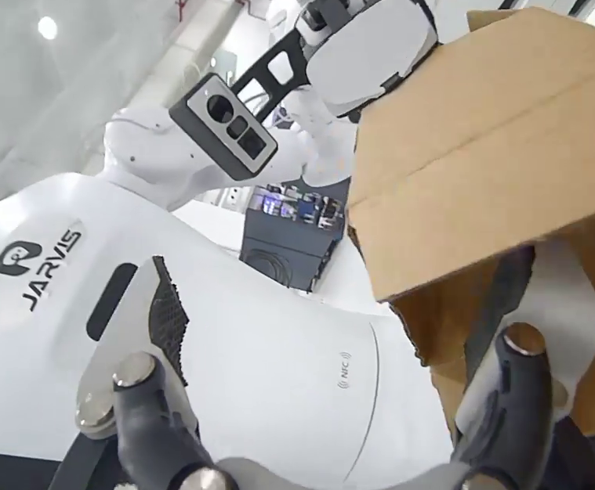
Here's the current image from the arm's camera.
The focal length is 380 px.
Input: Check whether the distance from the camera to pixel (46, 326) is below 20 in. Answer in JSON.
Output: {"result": true}
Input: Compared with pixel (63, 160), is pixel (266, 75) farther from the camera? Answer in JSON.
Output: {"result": false}
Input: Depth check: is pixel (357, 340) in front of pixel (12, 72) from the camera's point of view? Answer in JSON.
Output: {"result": true}
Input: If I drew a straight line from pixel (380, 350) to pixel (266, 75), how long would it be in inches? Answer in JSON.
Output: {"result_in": 12.0}
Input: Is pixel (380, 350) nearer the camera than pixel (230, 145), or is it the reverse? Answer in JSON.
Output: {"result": "pixel (230, 145)"}
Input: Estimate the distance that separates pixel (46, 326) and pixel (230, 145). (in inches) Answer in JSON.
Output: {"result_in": 7.8}
